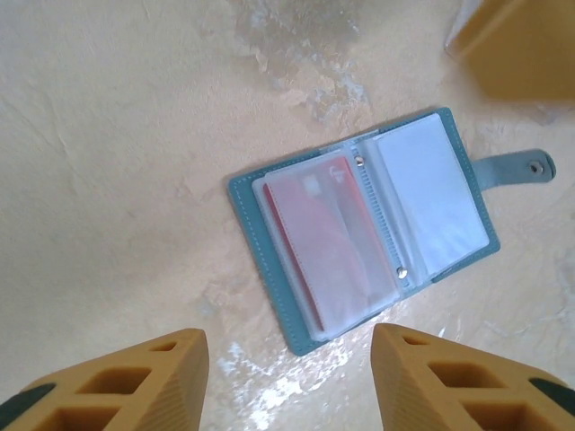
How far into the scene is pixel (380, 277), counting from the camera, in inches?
About 8.2 in.
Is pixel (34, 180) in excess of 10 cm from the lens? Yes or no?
Yes.
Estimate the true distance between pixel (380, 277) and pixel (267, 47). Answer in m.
About 0.153 m.
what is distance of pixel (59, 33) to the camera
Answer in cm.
About 17.5 cm.
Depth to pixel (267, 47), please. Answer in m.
About 0.207 m.
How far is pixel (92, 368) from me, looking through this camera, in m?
About 0.071 m.
